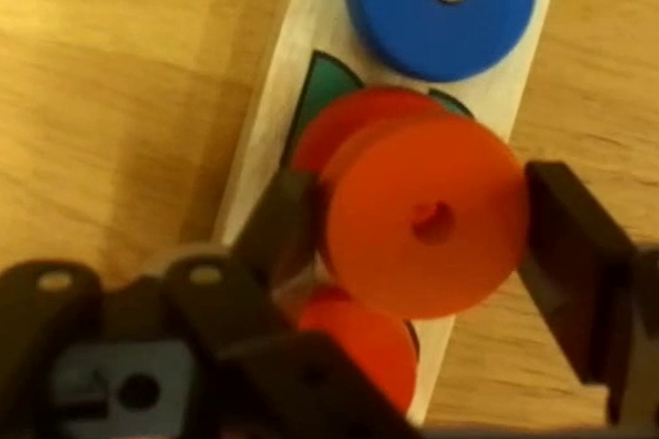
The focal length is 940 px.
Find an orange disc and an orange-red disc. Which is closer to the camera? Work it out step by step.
Orange disc: at (421, 177), depth ~ 15.6 cm
Orange-red disc: at (370, 334), depth ~ 18.3 cm
Compare the depths: 15.6 < 18.3
Closer to the camera: orange disc
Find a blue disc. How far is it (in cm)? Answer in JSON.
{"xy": [438, 39], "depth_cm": 18.1}
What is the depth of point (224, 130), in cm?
19.9
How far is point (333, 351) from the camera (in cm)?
10.1
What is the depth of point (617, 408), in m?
0.134
